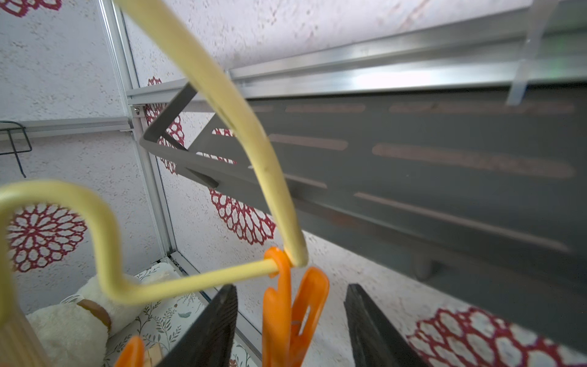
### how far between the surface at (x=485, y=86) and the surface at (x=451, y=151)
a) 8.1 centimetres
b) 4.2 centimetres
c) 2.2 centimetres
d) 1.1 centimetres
b)

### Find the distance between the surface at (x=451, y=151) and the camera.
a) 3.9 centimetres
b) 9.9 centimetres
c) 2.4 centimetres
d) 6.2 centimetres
b)

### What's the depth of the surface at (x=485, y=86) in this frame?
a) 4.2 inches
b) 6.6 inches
a)

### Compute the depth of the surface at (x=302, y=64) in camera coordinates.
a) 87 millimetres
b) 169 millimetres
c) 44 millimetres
b)

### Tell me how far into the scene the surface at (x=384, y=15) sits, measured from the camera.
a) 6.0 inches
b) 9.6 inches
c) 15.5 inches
a)

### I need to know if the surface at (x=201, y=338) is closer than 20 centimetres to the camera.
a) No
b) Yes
b)

